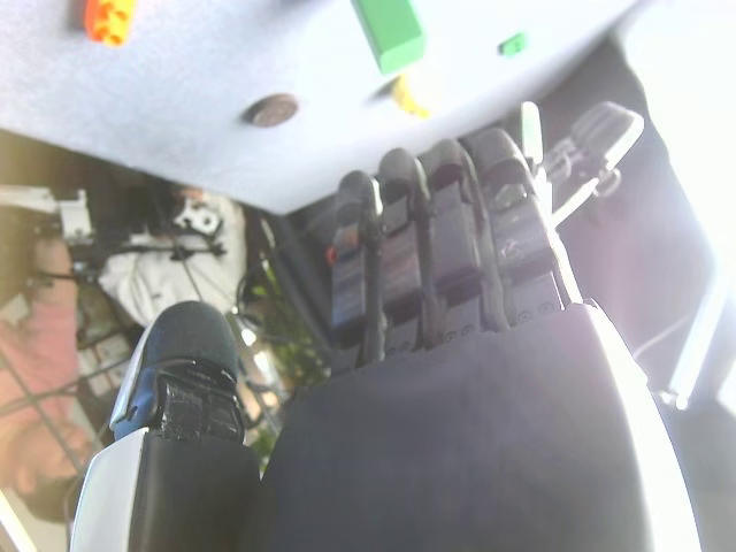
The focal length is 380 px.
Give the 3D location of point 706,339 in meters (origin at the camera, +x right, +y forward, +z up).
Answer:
(0.509, 0.610, -0.076)

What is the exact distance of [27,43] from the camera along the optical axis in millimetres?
168

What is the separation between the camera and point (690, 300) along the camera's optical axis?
632 millimetres

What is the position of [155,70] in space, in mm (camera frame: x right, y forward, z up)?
(-143, 224, 134)

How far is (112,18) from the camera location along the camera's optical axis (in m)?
0.163

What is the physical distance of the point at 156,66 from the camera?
222 mm

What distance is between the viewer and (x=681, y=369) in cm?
59.9

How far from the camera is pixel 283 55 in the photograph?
0.873ft

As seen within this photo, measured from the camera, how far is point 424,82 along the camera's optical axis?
1.274 feet

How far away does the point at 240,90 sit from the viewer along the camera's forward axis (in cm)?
28.3

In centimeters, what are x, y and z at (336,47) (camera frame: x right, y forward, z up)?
(-4.3, 28.6, 18.6)

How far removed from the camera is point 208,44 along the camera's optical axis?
0.224 m
